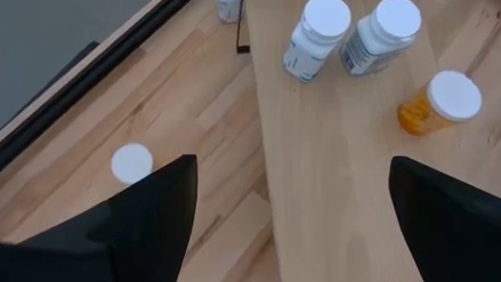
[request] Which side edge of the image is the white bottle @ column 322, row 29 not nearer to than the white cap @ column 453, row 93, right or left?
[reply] right
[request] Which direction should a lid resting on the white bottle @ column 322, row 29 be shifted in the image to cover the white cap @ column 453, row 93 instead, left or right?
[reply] right
